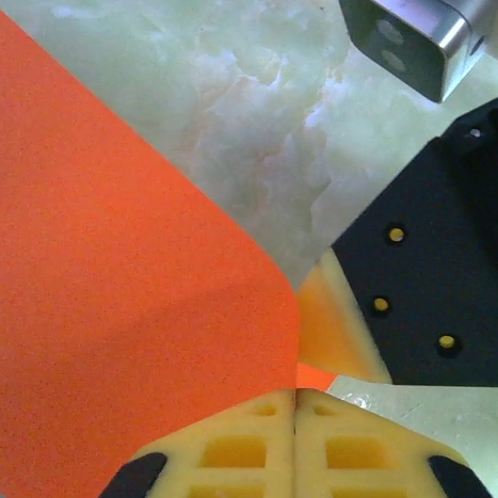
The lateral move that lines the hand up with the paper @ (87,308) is 6.8 centimeters to the left.
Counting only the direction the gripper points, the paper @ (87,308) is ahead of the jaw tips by 4.1 centimeters.
